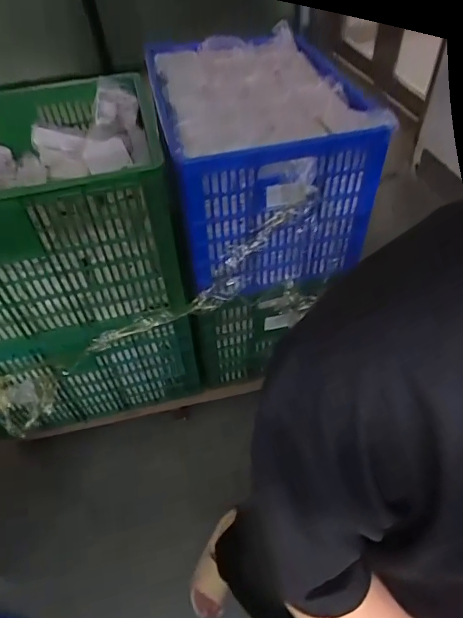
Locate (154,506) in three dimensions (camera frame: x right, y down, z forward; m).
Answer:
(-0.257, 0.661, 1.469)

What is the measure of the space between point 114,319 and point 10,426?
0.39 m

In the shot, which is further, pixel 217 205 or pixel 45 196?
pixel 217 205

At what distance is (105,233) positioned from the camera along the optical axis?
2.910ft

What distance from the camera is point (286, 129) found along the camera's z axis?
93.8 centimetres

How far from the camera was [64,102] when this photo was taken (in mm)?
1025

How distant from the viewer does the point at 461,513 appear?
196mm

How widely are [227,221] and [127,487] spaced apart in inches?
39.74

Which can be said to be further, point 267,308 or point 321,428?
point 267,308

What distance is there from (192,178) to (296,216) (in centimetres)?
26.2

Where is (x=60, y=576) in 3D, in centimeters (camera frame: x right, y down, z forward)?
(-49.8, 77.8, 128.0)

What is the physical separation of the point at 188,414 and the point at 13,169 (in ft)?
2.88

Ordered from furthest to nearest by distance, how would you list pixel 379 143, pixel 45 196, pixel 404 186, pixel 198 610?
1. pixel 404 186
2. pixel 198 610
3. pixel 379 143
4. pixel 45 196

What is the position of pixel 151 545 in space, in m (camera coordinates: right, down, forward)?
(-0.258, 0.758, 1.409)

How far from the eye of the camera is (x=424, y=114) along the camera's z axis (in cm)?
181.8

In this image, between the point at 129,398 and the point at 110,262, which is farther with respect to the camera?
the point at 129,398

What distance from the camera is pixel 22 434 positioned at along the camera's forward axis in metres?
1.13

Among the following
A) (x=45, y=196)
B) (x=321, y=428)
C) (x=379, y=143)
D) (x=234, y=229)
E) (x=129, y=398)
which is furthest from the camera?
(x=129, y=398)

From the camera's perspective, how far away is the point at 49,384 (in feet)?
3.75

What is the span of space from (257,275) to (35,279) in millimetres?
495

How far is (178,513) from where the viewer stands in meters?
1.47

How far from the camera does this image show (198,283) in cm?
104.3

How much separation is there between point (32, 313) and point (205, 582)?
0.78 m
